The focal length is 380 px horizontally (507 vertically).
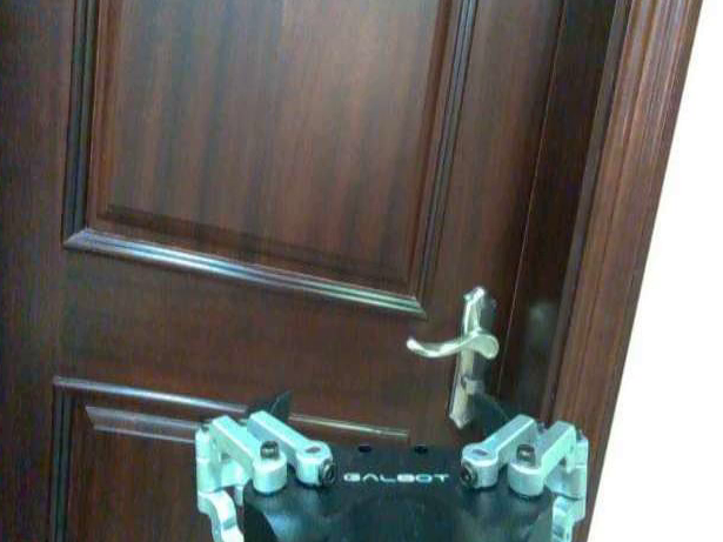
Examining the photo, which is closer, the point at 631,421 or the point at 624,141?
the point at 624,141

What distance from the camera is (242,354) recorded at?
1.585 feet

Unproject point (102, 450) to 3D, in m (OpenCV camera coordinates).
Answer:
(-0.318, 0.166, 0.467)

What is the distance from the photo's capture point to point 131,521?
483mm

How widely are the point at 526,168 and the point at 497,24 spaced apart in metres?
0.138

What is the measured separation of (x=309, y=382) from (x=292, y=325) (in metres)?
0.063

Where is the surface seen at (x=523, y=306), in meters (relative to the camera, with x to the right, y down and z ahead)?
(0.204, 0.033, 0.480)

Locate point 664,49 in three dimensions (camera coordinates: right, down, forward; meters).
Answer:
(0.300, -0.164, 0.377)

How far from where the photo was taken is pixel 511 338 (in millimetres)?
496

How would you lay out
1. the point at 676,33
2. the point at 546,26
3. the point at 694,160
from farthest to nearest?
the point at 546,26
the point at 694,160
the point at 676,33

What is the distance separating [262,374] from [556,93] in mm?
450

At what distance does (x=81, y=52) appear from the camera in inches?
15.88

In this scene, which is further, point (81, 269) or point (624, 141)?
point (81, 269)

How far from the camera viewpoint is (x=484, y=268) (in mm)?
509

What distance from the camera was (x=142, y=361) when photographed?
46.4cm

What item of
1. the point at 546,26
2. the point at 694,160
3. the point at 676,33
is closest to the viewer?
the point at 676,33

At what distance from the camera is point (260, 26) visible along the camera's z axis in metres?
0.434

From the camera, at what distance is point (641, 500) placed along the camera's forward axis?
464mm

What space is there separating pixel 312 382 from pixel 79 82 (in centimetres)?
36.3

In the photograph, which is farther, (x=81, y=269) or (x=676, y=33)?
(x=81, y=269)

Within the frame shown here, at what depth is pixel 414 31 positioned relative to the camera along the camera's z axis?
458 mm

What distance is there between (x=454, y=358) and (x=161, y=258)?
383mm

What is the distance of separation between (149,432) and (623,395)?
1.889 feet
